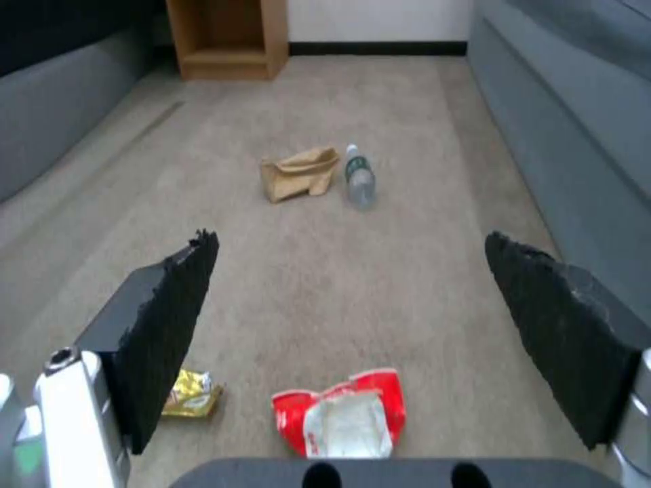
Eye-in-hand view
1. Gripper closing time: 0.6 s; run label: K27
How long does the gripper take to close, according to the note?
The gripper takes 0.6 s to close.
2. Looking at this photo, what's the depth of pixel 100,59?
1.120 m
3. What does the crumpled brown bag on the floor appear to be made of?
Brown paper
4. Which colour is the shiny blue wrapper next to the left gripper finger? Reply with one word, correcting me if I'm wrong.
Gold
5. Could you tell me how far apart pixel 231,85 and pixel 100,59 really are?
0.445 m
6. How far off is the red-and-white crumpled wrapper seen at 341,421 from whoever took this picture?
0.368 m
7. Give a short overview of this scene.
Two gripper fingers with ragged black pads reach over a beige floor scattered with litter, including wrappers, a crumpled bag and a clear bottle. Grey upholstered-looking furniture runs along both sides, and a wooden shelf unit stands near the far wall.
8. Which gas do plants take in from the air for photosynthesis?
Plants take in carbon dioxide for photosynthesis.
